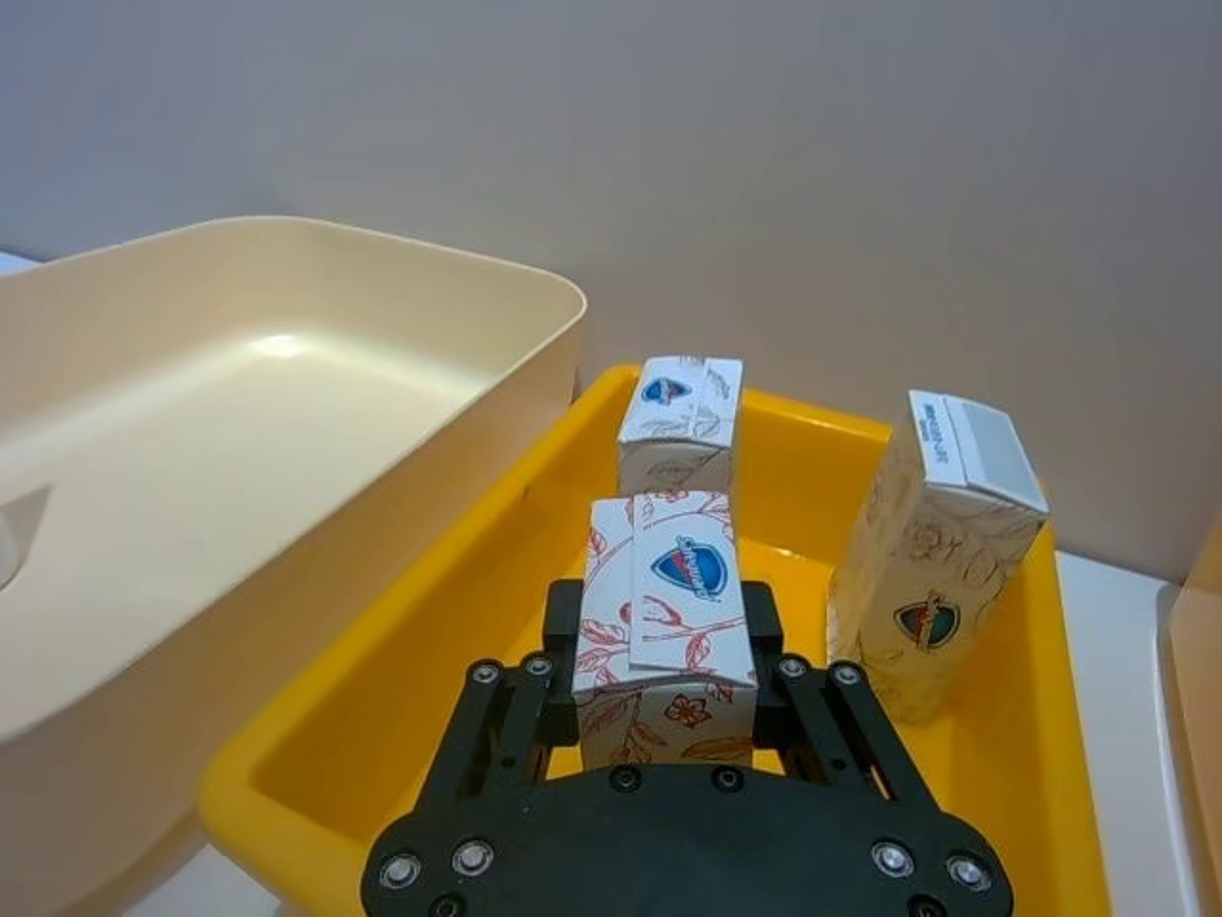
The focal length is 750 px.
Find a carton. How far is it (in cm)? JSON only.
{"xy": [663, 679], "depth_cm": 14.4}
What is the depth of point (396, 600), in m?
0.203
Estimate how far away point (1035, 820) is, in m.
0.170
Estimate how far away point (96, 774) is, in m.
0.173
